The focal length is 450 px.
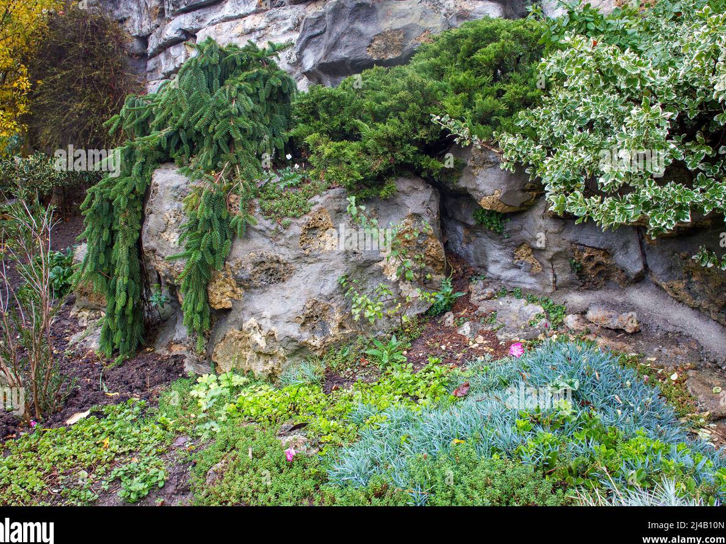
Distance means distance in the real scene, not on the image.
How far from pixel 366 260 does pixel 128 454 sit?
2.93 m

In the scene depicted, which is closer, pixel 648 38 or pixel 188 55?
pixel 648 38

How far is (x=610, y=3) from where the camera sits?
6.52 m

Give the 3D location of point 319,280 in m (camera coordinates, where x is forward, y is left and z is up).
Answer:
(4.93, 0.47, -0.10)

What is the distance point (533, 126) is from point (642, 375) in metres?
2.53

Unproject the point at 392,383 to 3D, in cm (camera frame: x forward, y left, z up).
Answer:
(425, -28, -104)

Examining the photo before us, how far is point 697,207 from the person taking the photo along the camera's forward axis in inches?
149

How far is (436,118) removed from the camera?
485cm

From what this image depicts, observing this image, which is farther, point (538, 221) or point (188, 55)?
point (188, 55)

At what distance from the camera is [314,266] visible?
497 cm

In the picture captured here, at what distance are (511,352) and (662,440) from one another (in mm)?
1224

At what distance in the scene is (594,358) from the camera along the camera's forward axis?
3751 millimetres

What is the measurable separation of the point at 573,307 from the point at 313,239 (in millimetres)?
2916

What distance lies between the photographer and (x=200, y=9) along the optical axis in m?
10.3

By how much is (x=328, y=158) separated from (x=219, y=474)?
3.43 m

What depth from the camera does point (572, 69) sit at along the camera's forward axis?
3722mm

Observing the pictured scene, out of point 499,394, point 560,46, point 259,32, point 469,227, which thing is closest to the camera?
point 499,394

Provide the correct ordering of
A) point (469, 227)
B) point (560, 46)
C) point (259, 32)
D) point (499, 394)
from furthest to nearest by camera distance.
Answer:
point (259, 32), point (469, 227), point (560, 46), point (499, 394)

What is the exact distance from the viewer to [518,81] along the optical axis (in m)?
4.84

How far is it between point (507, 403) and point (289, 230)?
2.85 metres

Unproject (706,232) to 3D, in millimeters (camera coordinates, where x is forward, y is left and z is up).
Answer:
(4305, -3230, 371)

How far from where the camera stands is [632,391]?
11.7 feet
